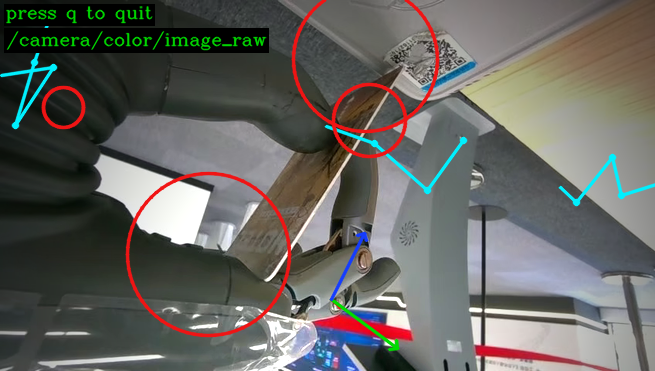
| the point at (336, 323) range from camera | 3.9 ft |
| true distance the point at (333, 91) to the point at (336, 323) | 3.0 ft |
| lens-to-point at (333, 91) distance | 4.5 ft |
